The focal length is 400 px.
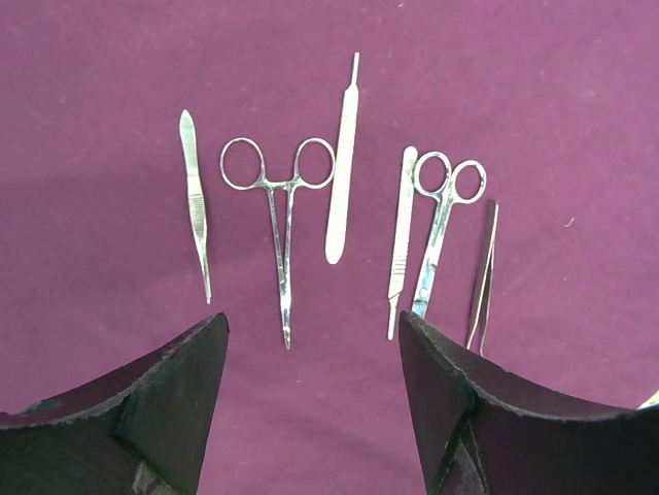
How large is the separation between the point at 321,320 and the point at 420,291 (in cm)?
6.9

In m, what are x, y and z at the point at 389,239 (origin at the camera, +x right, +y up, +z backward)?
(0.034, 0.007, -0.254)

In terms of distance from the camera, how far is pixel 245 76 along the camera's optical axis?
21.2cm

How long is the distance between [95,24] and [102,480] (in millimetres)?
206

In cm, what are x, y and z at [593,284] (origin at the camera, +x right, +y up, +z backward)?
(19.8, -2.6, -30.6)

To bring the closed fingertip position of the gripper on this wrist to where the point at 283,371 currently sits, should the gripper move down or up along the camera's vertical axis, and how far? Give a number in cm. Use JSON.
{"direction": "down", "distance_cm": 5.2}

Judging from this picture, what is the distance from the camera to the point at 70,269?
209 millimetres

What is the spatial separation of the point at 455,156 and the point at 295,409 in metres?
0.19

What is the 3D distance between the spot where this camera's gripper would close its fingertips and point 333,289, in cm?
10.3

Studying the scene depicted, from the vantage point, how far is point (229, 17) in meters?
0.20

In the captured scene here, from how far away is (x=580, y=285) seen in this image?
30.3 cm

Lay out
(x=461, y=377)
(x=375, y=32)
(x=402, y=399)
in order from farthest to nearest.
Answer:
(x=402, y=399)
(x=375, y=32)
(x=461, y=377)

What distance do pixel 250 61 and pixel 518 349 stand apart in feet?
0.88

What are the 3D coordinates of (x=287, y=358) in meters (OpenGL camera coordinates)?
(-0.031, -0.068, -0.254)

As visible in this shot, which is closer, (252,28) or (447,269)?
(252,28)

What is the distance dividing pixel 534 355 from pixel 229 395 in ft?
0.75

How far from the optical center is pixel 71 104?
0.19 meters

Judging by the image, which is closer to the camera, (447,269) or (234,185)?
(234,185)

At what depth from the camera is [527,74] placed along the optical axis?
0.25 m

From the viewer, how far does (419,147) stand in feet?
0.81

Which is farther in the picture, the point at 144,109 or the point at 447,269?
the point at 447,269

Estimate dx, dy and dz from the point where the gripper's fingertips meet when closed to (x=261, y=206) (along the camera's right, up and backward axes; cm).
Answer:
(-3.5, 4.9, -8.1)

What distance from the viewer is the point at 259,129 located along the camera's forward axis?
0.22 metres

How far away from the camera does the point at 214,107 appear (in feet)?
0.69

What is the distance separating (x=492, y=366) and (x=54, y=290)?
219 mm

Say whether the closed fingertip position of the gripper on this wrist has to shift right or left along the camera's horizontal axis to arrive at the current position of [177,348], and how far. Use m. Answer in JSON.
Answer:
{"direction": "left", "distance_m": 0.034}

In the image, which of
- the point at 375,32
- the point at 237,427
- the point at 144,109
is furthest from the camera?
the point at 237,427
